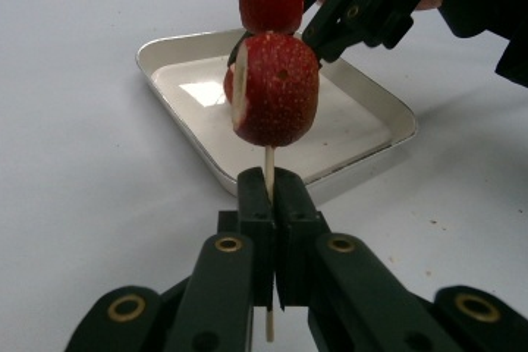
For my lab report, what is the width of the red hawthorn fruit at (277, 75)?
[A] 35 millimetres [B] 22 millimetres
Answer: B
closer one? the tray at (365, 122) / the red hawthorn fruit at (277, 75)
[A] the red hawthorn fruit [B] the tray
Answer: A
